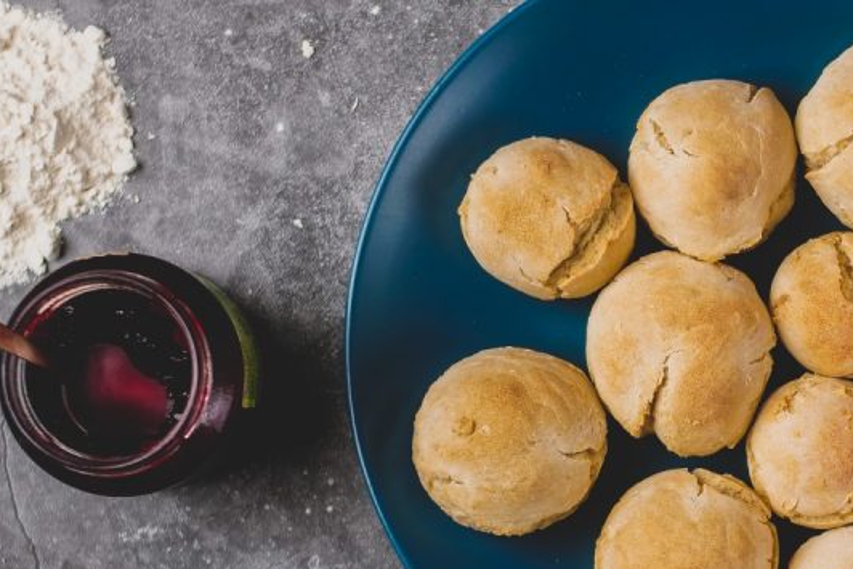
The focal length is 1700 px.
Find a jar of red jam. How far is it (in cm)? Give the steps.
Location: (129, 375)
Endpoints: (0, 398), (254, 350)
Size in the image = √((254 - 0)² + (398 - 350)²) = 258 px
Actual size ≈ 8.3 cm
Depth = focal length · actual size / size in the image = 1700 · 8.3 / 258 = 54.7 cm
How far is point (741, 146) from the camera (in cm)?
52.9
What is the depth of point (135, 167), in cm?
61.1
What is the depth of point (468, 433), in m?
0.535
